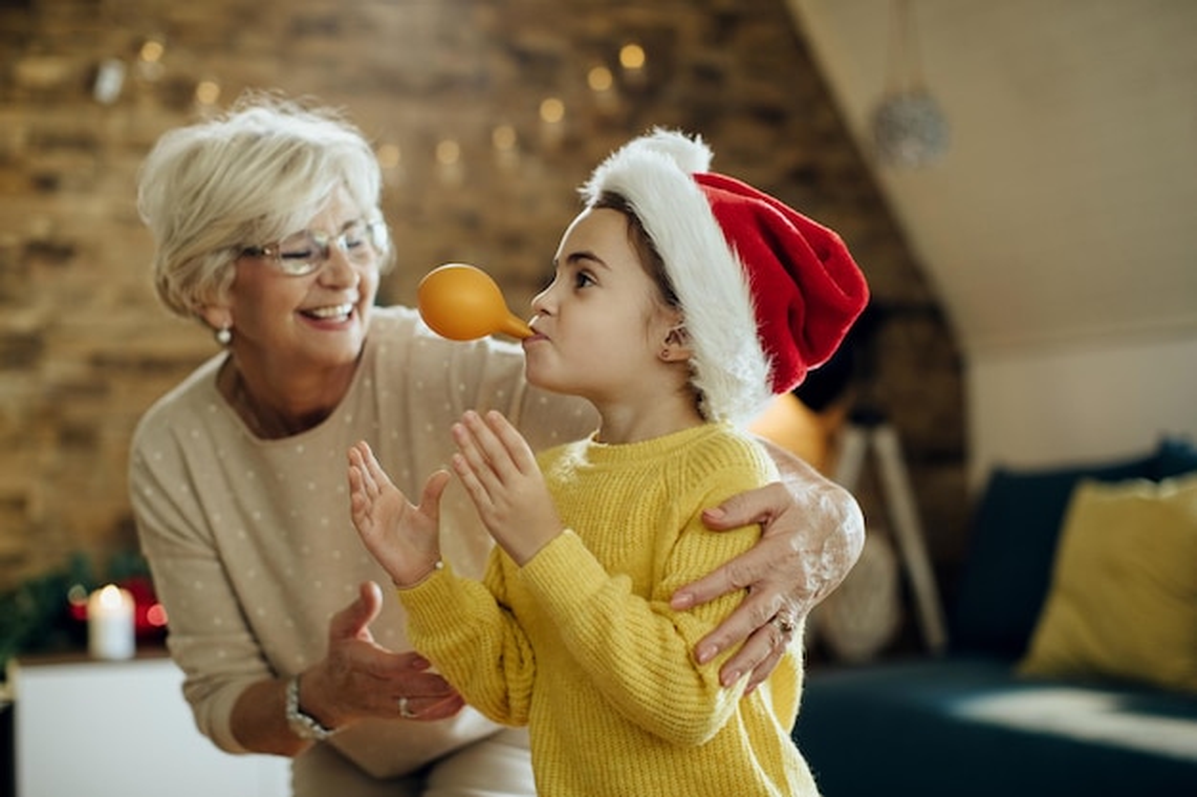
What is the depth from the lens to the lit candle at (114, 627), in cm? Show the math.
Edge pixels: (110, 584), (111, 660)
Physical span across the line of sight ≈ 18.5 cm
Apparent span = sqrt((111 - 110)^2 + (660 - 584)^2) = 76 px
Focal length ≈ 1420 px
Distance from the camera = focal length * physical span / apparent span = 1420 * 18.5 / 76 = 345.7 cm
